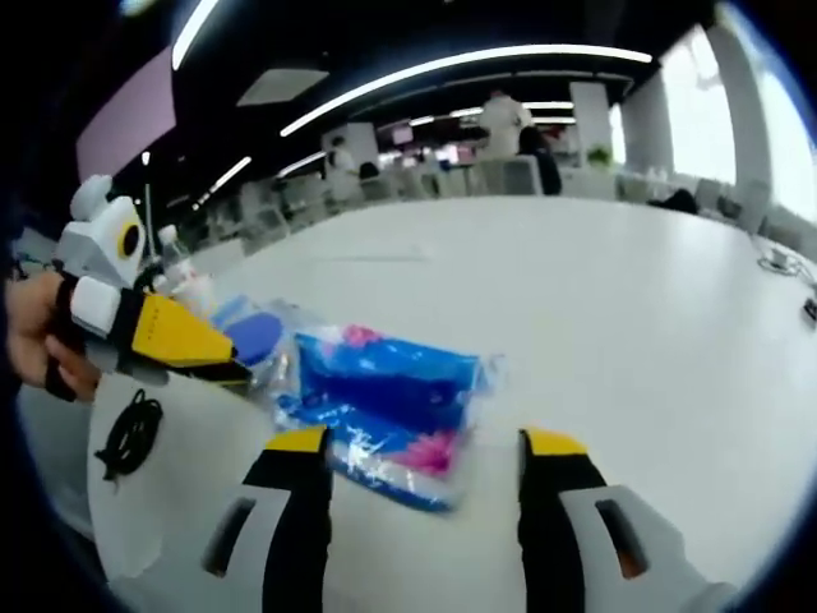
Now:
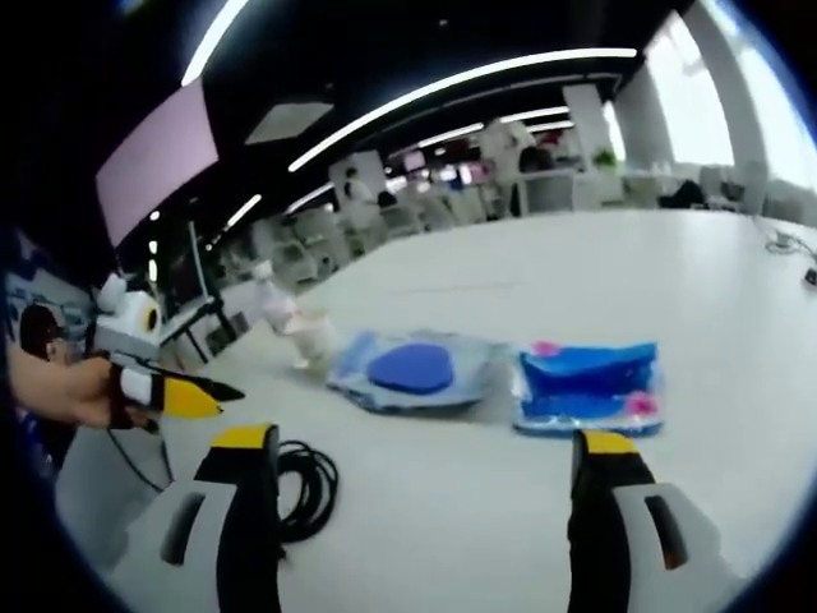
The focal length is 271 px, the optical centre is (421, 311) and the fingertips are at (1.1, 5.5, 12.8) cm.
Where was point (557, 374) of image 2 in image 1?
[334, 373]
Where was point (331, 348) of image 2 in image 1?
[203, 309]
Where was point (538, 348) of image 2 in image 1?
[348, 333]
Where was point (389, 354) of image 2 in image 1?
[244, 320]
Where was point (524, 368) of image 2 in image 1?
[300, 356]
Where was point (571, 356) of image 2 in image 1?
[379, 353]
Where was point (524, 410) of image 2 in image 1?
[282, 406]
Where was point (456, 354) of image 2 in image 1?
[288, 328]
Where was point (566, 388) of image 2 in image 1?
[344, 394]
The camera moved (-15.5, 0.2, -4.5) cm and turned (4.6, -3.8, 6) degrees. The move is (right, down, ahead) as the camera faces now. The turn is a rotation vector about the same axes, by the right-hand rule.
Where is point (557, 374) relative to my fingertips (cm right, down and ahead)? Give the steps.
Same point in image 1: (334, 373)
Lens distortion: too large to triangulate
Estimated depth ≈ 20.5 cm
Right of the camera ≈ 11.5 cm
Down from the camera ≈ 5.4 cm
From the fingertips = (right, down, depth) − fingertips = (11.5, 5.4, 20.5) − (1.1, 5.5, 12.8) = (10.4, -0.1, 7.7) cm
Between the fingers? no
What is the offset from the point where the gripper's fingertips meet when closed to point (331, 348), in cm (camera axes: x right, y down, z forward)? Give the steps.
Same point in image 1: (203, 309)
Lens distortion: too large to triangulate
Estimated depth ≈ 35.0 cm
Right of the camera ≈ -12.2 cm
Down from the camera ≈ 5.0 cm
From the fingertips = (right, down, depth) − fingertips = (-12.2, 5.0, 35.0) − (1.1, 5.5, 12.8) = (-13.3, -0.5, 22.2) cm
Between the fingers? no
